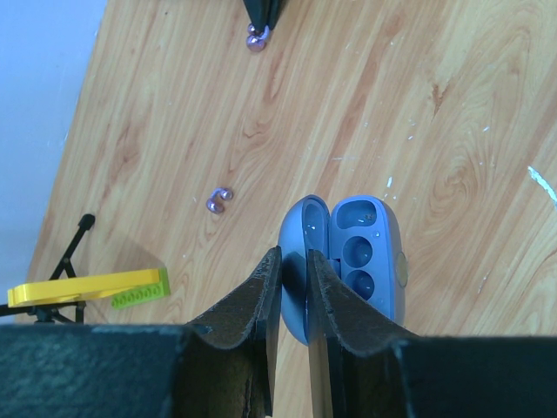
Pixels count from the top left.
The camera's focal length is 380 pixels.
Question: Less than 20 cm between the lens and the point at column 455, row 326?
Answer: No.

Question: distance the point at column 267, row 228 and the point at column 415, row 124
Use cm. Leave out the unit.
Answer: 16.3

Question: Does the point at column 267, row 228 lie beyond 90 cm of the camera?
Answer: No.

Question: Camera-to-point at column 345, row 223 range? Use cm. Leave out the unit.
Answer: 16.7

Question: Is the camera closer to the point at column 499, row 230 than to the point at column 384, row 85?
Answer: Yes.

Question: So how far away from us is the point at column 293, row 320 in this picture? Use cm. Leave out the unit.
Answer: 13.9

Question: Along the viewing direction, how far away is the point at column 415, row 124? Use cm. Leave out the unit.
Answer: 29.2

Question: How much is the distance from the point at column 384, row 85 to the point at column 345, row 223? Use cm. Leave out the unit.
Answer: 18.8

